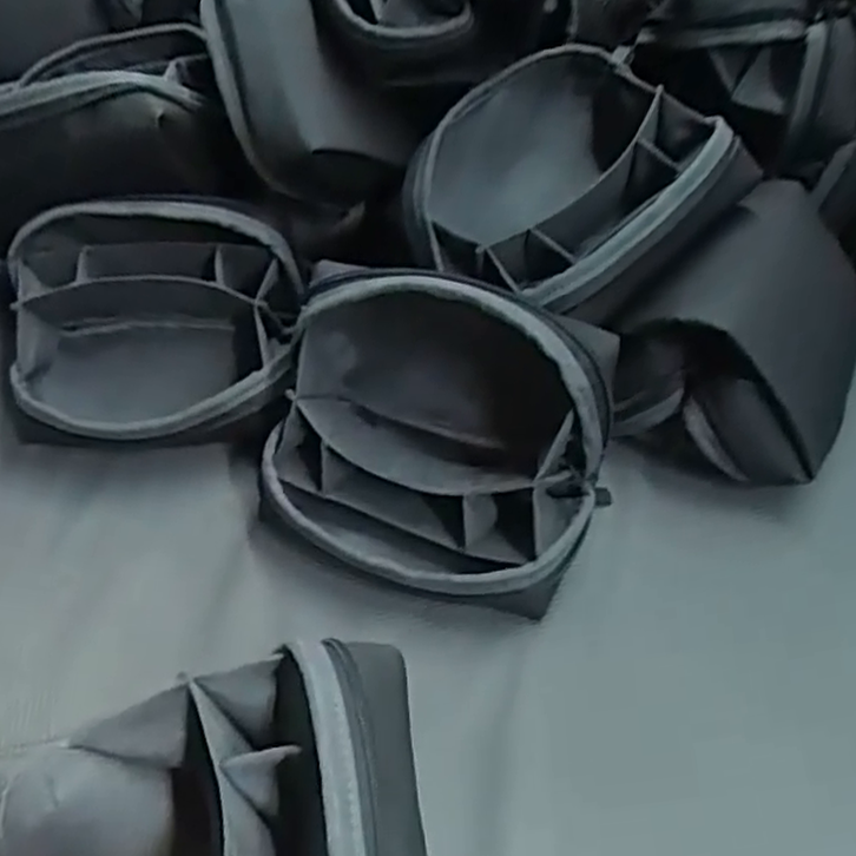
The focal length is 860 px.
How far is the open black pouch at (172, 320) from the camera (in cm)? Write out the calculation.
Endpoints: (10, 311), (299, 311)
Real size ≈ 16.2 cm
Size in pixels = 299 − 10 = 289 px
Depth = focal length × real size ÷ size in pixels = 860 × 16.2 ÷ 289 = 48.2 cm
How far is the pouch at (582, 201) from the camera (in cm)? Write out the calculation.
Endpoints: (440, 272), (650, 84)
Real size ≈ 14.9 cm
Size in pixels = √((650 − 440)² + (272 − 84)²) = 282 px
Depth = focal length × real size ÷ size in pixels = 860 × 14.9 ÷ 282 = 45.4 cm
